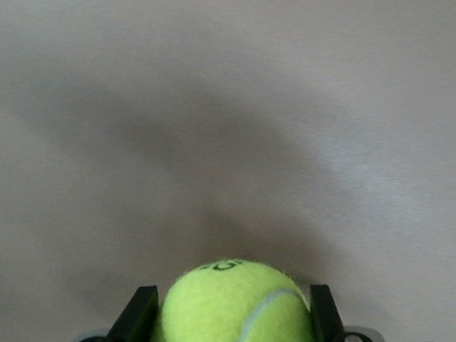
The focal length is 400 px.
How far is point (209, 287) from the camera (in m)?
0.13
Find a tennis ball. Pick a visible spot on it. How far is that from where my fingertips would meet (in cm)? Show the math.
Where the fingertips would meet: pixel (233, 302), depth ~ 16.4 cm
Tennis ball: pixel (233, 339), depth ~ 11.8 cm
Forward = object depth - fingertip depth = 11.8 - 16.4 = -4.6 cm
Right of the fingertips ~ 0.3 cm
Down from the fingertips ~ -0.6 cm
Straight-line distance = sqrt(forward**2 + right**2 + down**2) = sqrt((-4.6)**2 + 0.3**2 + (-0.6)**2) = 4.6 cm
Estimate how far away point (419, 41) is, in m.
0.17
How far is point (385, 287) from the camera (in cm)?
17.5
